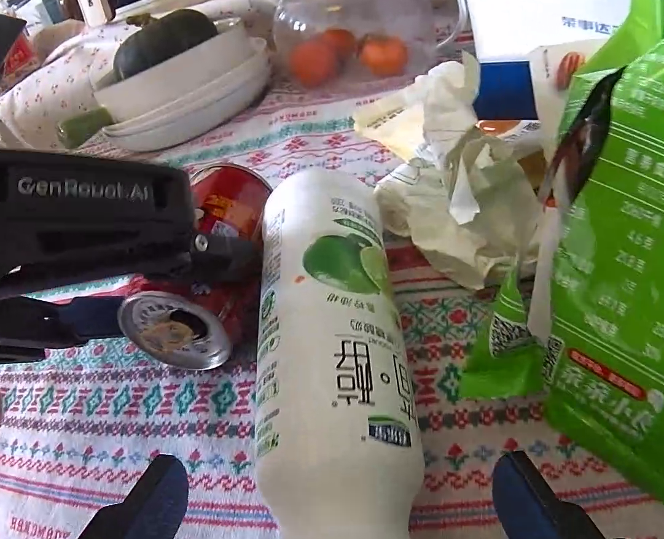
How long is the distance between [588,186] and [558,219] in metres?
0.013

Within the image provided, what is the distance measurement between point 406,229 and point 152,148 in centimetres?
27.3

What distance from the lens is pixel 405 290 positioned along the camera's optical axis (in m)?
0.191

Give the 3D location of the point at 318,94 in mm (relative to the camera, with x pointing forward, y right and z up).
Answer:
(365, -12, 148)

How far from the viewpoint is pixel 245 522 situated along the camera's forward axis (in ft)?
0.435

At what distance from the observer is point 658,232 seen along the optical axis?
0.091 meters

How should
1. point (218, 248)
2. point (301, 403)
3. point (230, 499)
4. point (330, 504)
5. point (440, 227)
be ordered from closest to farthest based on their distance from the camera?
point (330, 504)
point (301, 403)
point (230, 499)
point (218, 248)
point (440, 227)

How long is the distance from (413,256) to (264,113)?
0.759 feet

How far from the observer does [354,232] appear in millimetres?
164

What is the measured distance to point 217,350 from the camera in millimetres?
176

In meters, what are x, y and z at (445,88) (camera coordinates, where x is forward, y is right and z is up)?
(0.145, 0.038, 0.063)

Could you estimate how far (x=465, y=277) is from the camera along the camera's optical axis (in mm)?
177

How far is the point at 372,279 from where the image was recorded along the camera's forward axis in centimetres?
15.1

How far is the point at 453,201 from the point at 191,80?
286 mm

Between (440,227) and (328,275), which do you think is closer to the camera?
(328,275)

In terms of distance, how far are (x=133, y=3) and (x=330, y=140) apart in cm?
38.6

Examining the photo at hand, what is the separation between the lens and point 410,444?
0.370ft

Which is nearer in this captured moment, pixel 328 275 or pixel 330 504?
pixel 330 504

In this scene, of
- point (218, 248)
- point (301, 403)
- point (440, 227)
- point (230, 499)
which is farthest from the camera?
point (440, 227)

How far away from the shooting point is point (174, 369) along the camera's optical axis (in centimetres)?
18.8

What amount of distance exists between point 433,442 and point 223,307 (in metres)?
0.090

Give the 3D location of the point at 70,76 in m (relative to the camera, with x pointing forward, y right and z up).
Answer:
(0.485, -0.334, 0.260)
